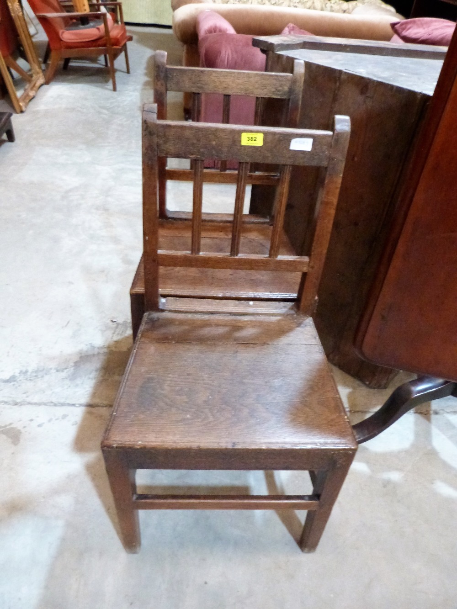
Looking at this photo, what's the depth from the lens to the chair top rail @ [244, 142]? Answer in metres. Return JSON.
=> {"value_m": 1.15}
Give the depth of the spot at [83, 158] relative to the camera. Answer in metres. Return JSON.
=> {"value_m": 3.30}
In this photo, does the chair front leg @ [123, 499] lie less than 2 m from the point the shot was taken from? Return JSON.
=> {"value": true}
